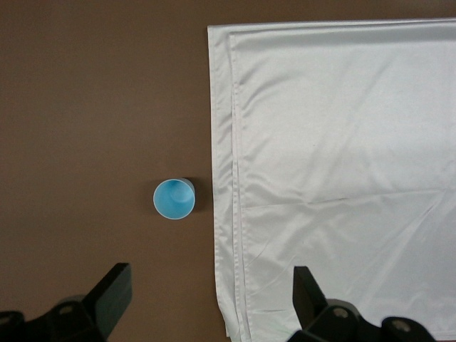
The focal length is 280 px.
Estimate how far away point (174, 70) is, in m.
0.559
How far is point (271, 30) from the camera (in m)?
0.548
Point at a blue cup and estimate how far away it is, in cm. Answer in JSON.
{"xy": [174, 194], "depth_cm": 59.1}
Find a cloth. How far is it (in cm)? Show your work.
Location: (335, 113)
Edges: (331, 22), (336, 297)
Span in pixels = √((336 - 331)² + (297 - 22)²) = 275 px
Real span ≈ 59.1 cm
Depth = focal length × real span / span in pixels = 280 × 59.1 / 275 = 60.2 cm
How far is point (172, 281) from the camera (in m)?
0.618
